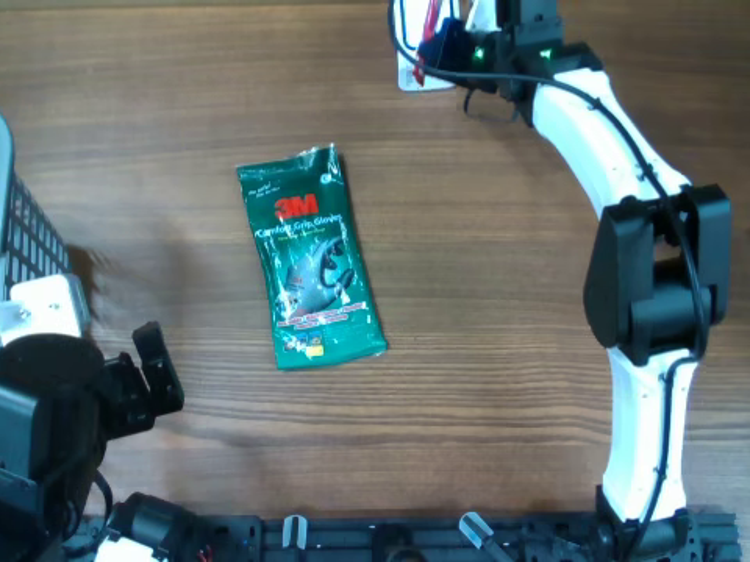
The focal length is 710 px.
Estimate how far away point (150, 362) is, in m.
0.533
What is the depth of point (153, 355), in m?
0.537
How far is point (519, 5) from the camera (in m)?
0.700
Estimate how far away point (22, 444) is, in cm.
37.8
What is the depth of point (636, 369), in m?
0.582
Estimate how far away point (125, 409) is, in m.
0.524
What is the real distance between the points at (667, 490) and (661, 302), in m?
0.209
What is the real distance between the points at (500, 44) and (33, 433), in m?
0.603
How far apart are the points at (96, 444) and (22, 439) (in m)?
0.099
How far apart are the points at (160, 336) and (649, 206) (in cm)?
38.2
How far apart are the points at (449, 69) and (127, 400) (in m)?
0.519
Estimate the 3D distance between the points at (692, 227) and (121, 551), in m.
0.574
